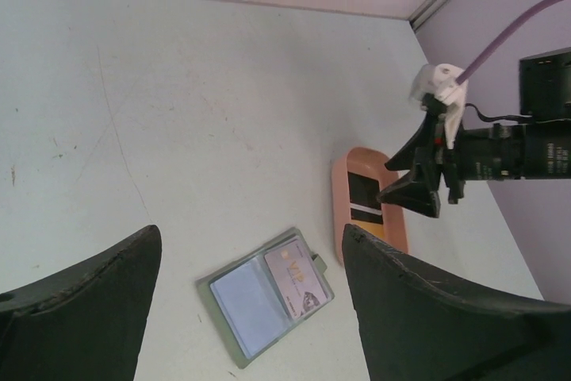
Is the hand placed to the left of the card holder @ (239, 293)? no
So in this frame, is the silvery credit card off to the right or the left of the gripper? right
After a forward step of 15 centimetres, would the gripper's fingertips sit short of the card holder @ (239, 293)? no
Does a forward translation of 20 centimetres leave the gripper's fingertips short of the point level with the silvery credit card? no
